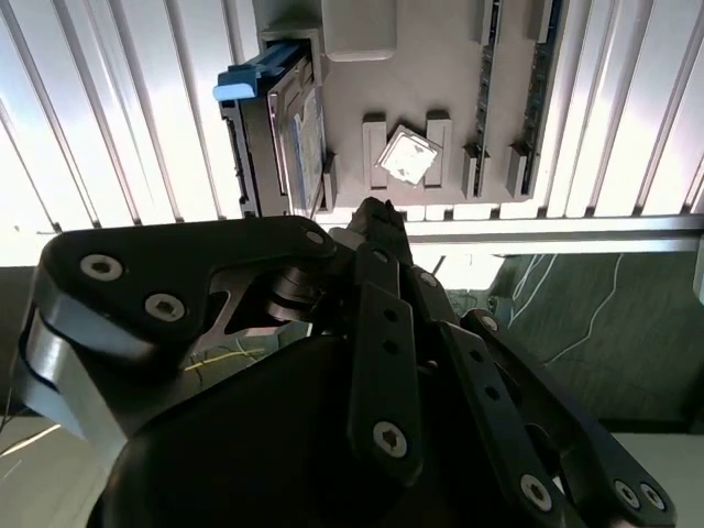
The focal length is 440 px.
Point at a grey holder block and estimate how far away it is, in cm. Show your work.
Position in the image: (375, 134)
Edge pixels: (374, 115), (375, 189)
Size in the image = √((375 − 374)² + (189 − 115)²) = 74 px
Physical size ≈ 5.6 cm
Distance from the camera = focal length × physical size ÷ size in the image = 440 × 5.6 ÷ 74 = 33.3 cm
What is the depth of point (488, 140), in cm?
33.0
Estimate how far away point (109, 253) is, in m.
0.076
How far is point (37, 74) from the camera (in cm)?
32.6
